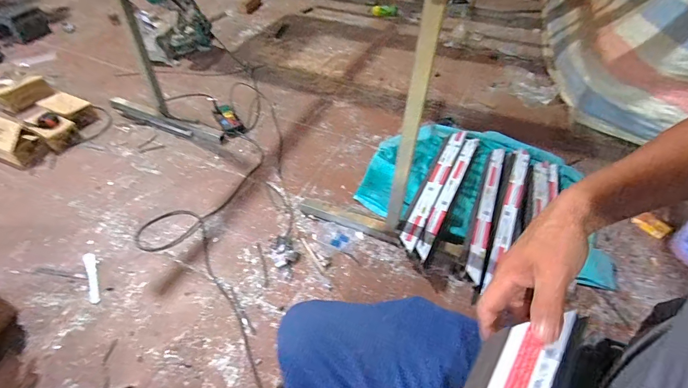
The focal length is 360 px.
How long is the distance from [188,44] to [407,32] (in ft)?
4.499

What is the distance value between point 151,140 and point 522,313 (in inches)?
62.50

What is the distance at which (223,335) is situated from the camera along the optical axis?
961mm

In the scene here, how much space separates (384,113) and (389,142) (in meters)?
0.238

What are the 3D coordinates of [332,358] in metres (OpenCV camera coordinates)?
(-0.015, 0.212, 0.463)

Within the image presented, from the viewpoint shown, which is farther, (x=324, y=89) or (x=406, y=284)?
(x=324, y=89)

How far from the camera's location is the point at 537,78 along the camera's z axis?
1.931m

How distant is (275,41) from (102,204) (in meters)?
1.434

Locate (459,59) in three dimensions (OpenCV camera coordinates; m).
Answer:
(0.688, -0.797, 2.118)

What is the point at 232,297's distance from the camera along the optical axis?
3.410ft

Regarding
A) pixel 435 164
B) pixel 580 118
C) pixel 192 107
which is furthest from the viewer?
pixel 192 107

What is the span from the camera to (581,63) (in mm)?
1508

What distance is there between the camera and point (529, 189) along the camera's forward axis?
4.111ft

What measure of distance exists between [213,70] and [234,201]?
985 mm

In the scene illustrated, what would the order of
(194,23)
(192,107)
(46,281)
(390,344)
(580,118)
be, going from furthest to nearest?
(194,23), (192,107), (580,118), (46,281), (390,344)

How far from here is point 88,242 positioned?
1.159m

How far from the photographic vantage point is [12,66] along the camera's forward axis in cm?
194.1

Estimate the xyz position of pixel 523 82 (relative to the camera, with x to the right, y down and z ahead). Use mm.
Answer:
(953, -593, 1898)

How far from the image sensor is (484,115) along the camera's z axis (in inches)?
67.67

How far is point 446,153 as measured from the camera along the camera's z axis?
1425mm

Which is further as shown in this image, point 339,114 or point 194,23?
point 194,23

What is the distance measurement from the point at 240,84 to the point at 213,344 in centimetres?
119.5

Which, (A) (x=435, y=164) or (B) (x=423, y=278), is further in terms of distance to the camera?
(A) (x=435, y=164)
